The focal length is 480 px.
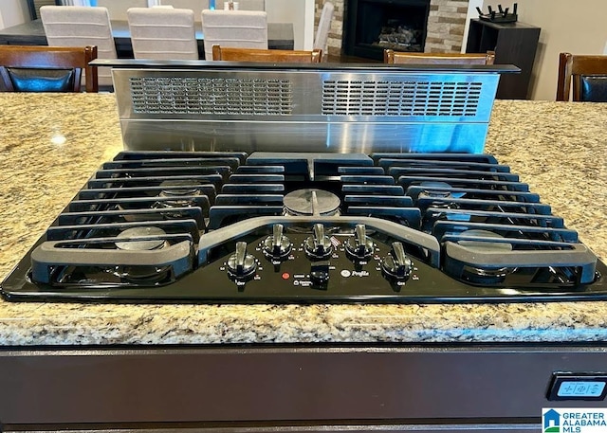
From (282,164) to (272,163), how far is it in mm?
20

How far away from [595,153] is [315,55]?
0.90 m

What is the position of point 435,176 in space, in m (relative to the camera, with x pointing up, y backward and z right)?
(0.07, -0.86, 0.24)

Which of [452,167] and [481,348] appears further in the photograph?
[452,167]

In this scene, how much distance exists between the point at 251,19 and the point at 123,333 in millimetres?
2681

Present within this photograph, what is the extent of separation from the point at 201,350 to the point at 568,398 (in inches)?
19.3

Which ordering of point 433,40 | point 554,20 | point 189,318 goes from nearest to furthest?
point 189,318 < point 554,20 < point 433,40

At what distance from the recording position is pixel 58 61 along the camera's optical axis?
162 centimetres

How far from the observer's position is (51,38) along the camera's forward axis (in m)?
3.01

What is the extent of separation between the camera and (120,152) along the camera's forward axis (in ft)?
3.17

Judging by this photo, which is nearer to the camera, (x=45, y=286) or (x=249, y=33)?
(x=45, y=286)

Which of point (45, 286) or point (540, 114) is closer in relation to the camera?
point (45, 286)

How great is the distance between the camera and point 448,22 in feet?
14.9

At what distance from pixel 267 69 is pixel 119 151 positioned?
364 millimetres

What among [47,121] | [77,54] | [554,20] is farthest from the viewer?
[554,20]

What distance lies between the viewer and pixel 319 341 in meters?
0.59

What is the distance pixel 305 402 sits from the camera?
0.64m

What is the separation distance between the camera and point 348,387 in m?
0.63

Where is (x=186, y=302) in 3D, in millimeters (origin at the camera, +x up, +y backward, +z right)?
(-106, -585, -144)

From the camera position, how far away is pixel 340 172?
87 cm

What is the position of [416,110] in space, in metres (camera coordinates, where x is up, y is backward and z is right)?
(0.21, -0.96, 0.23)

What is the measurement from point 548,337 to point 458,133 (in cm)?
50

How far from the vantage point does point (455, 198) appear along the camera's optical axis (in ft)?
2.52
